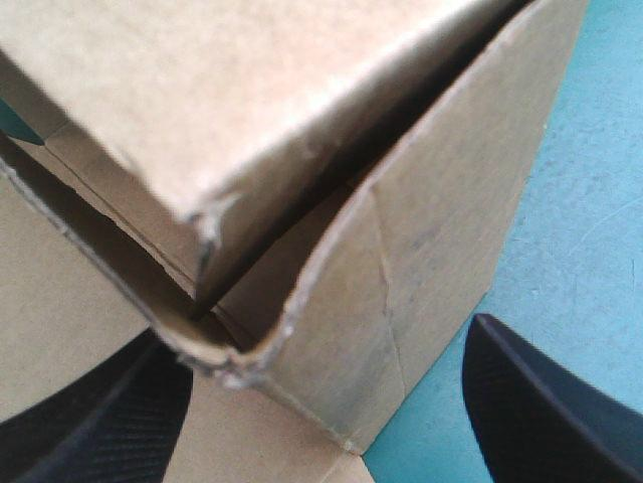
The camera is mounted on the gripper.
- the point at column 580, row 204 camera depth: 260 millimetres.
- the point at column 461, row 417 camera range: 222 millimetres.
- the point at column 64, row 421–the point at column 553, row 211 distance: 247 millimetres.
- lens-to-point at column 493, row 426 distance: 103 millimetres.
